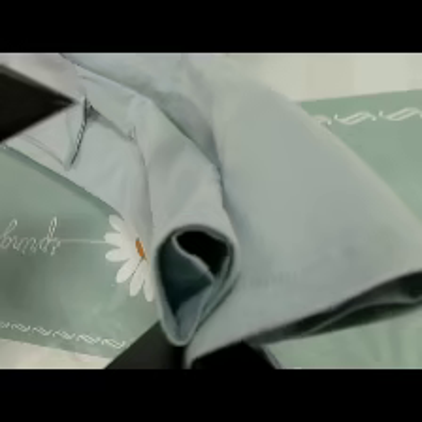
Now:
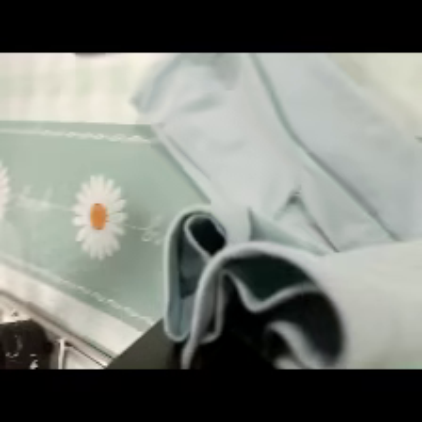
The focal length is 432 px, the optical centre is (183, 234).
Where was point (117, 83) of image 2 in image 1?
out of view
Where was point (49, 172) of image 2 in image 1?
out of view
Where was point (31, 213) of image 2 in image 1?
out of view
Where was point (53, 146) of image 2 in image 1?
out of view
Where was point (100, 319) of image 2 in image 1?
out of view
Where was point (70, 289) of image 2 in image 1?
out of view
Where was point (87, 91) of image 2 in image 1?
out of view
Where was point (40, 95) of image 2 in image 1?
out of view
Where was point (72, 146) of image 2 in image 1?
out of view
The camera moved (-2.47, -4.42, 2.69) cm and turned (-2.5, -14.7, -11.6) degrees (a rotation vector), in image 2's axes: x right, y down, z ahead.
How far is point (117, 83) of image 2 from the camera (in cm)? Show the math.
Same point in image 1: out of view, so can't triangulate
Estimated depth ≈ 60.8 cm
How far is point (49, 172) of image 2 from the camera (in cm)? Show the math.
Same point in image 1: out of view, so can't triangulate
Estimated depth ≈ 71.8 cm
